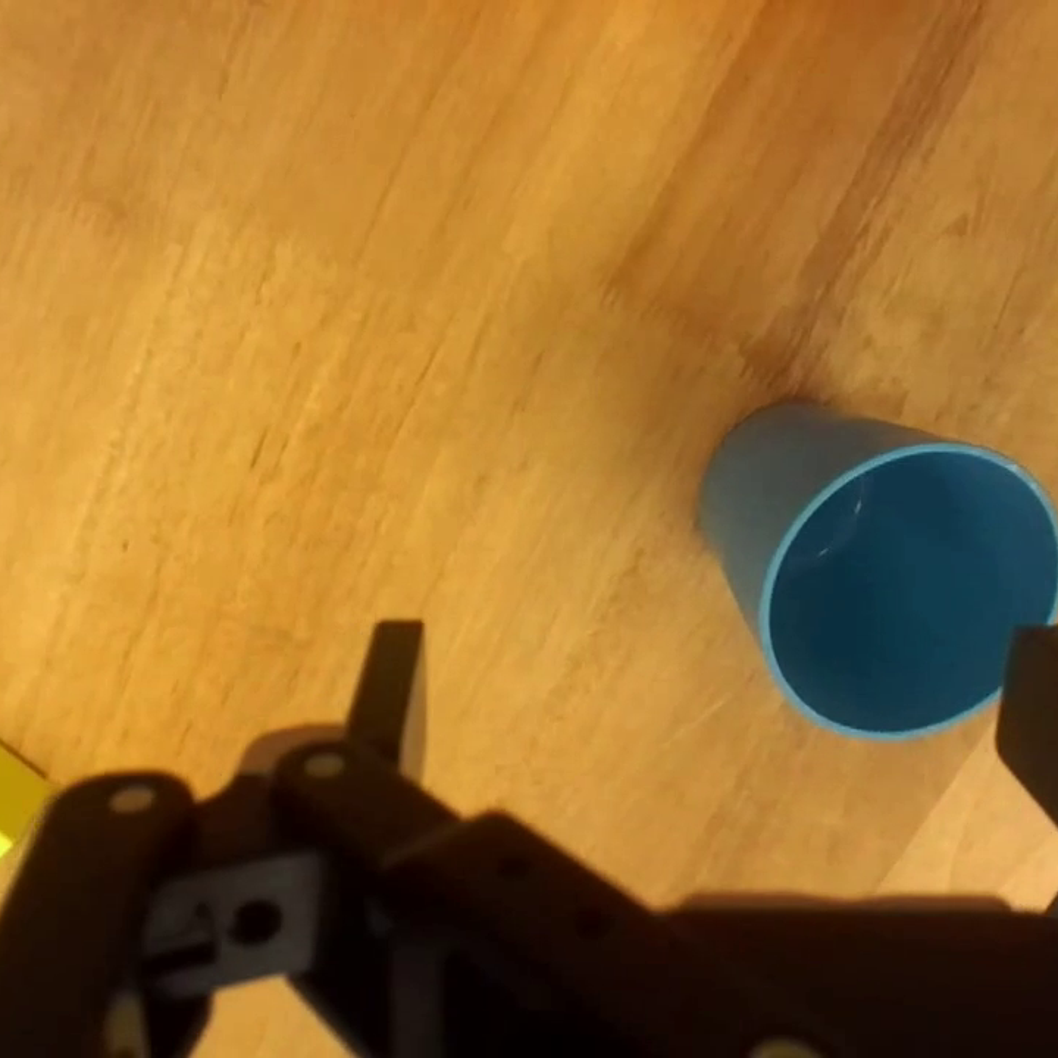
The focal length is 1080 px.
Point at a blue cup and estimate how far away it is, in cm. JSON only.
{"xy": [879, 526], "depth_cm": 33.1}
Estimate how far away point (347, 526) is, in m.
0.320
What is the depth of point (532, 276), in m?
0.302
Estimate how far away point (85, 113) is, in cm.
27.1
